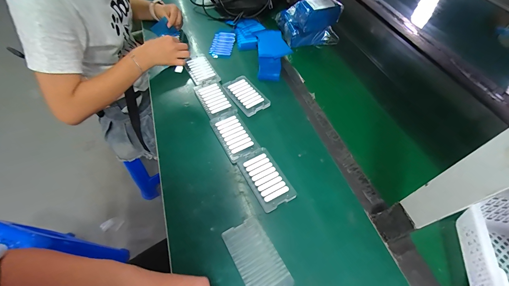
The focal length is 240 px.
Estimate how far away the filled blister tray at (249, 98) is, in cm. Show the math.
Edge pixels: (232, 80), (260, 110)
True span ~ 10.1 cm
Span in pixels = sqrt((260 - 232)**2 + (110 - 80)**2) = 41 px
Distance from the camera = focal length * true span / span in pixels = 240 * 10.1 / 41 = 59.1 cm
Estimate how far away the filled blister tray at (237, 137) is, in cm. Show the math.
Edge pixels: (219, 116), (246, 155)
True span ~ 10.4 cm
Span in pixels = sqrt((246 - 219)**2 + (155 - 116)**2) = 47 px
Distance from the camera = focal length * true span / span in pixels = 240 * 10.4 / 47 = 53.1 cm
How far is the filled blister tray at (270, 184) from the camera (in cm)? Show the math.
Edge pixels: (251, 152), (282, 203)
True span ~ 11.6 cm
Span in pixels = sqrt((282 - 251)**2 + (203 - 152)**2) = 60 px
Distance from the camera = focal length * true span / span in pixels = 240 * 11.6 / 60 = 46.4 cm
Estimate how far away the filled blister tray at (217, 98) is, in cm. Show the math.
Edge pixels: (193, 87), (236, 110)
True span ~ 11.9 cm
Span in pixels = sqrt((236 - 193)**2 + (110 - 87)**2) = 49 px
Distance from the camera = focal length * true span / span in pixels = 240 * 11.9 / 49 = 58.3 cm
